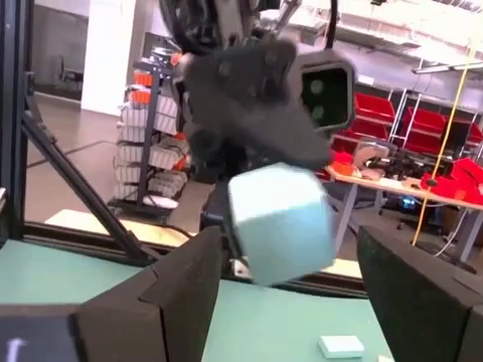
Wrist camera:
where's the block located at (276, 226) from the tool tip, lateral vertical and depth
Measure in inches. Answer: Left 0.2 in, up 0.2 in, back 0.1 in.
